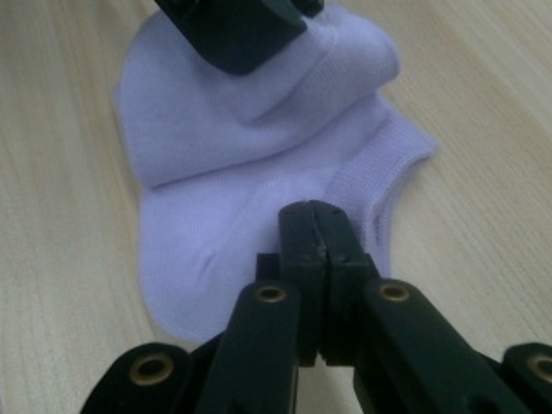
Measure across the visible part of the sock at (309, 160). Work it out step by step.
Real span ≈ 9.7 cm
Endpoints: (141, 182), (435, 144)
Span in the image = √((435 - 141)² + (182 - 144)²) = 296 px
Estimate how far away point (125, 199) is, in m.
0.123
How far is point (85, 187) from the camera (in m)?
0.125
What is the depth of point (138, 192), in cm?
12.3
